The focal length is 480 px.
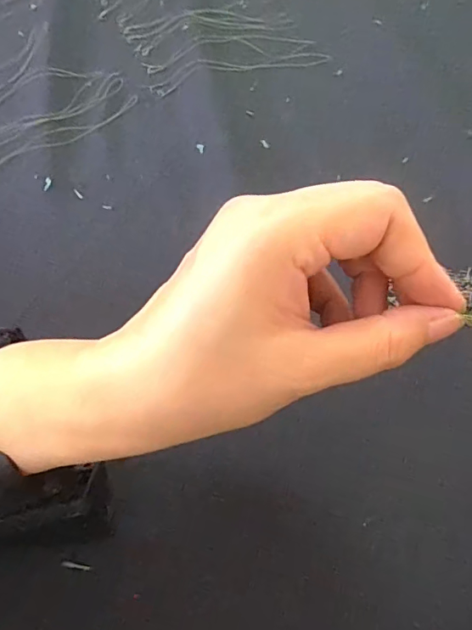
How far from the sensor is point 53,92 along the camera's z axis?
40.1 cm

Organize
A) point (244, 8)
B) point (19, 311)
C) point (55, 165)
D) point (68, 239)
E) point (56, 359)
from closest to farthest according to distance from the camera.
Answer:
1. point (56, 359)
2. point (19, 311)
3. point (68, 239)
4. point (55, 165)
5. point (244, 8)

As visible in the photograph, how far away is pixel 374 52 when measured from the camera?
0.417m

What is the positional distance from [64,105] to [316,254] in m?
0.336

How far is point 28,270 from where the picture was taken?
0.312 meters

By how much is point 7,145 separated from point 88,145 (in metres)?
0.064

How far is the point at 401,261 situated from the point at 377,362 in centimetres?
3.4

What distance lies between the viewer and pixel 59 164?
1.192 feet

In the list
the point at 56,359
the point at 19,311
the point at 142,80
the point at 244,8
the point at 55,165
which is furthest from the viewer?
the point at 244,8

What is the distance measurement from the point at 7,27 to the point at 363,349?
48.5 cm

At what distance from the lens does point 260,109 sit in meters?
0.385

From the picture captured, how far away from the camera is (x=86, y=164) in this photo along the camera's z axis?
363 millimetres

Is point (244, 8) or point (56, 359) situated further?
point (244, 8)

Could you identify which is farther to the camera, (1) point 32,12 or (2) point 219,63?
(1) point 32,12

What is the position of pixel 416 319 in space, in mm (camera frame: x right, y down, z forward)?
(60, 2, 159)

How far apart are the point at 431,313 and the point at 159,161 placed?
261 mm

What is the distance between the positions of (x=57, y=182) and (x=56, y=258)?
70 millimetres

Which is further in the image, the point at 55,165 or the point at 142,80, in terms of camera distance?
the point at 142,80

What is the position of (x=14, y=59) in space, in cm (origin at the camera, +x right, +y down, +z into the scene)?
(-19.9, -22.9, 42.5)

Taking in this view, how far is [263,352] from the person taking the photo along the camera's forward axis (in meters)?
0.151

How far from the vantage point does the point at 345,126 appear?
378mm

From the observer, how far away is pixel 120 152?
14.50 inches

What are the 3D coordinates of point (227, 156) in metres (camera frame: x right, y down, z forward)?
(-0.006, -0.120, 0.360)
